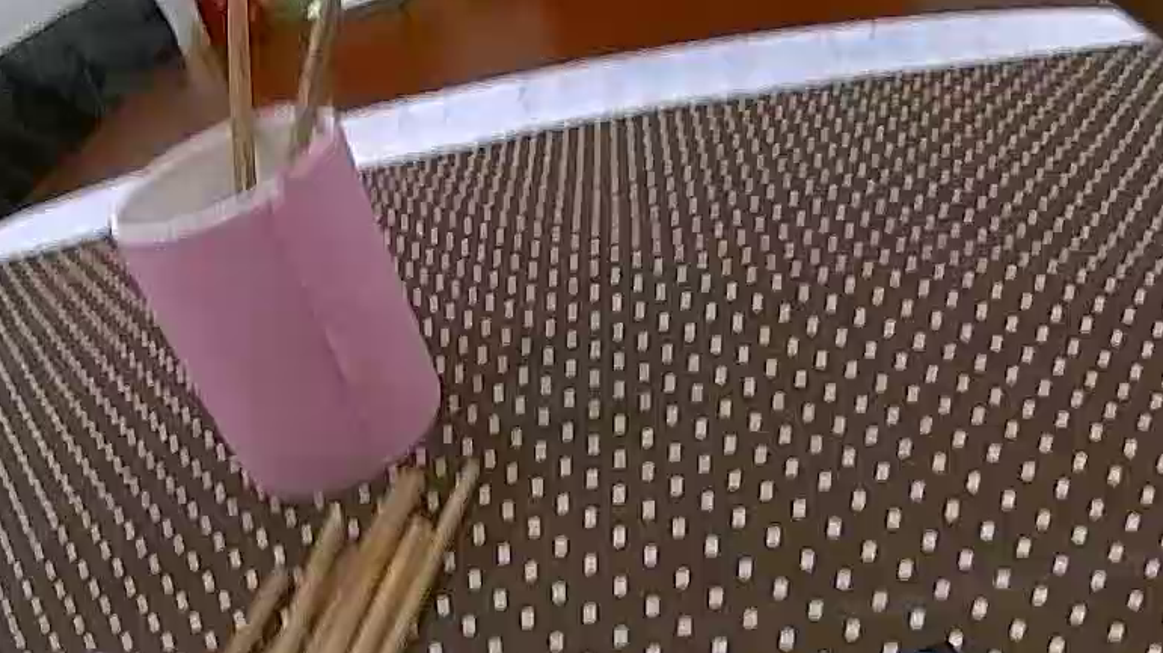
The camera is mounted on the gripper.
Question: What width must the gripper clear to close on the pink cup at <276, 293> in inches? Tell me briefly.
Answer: Just about 3.0 in.

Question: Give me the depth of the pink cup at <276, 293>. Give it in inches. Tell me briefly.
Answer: Around 10.5 in.

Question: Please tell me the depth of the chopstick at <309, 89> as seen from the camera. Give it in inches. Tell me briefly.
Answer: The depth is 11.3 in.

